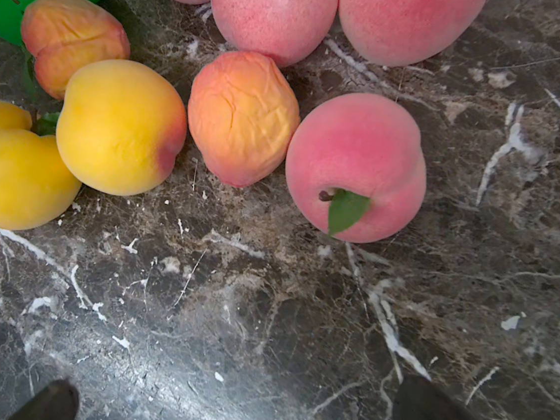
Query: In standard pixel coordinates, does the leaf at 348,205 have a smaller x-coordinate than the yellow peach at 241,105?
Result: no
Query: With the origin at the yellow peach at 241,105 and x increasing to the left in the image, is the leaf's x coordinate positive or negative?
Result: negative
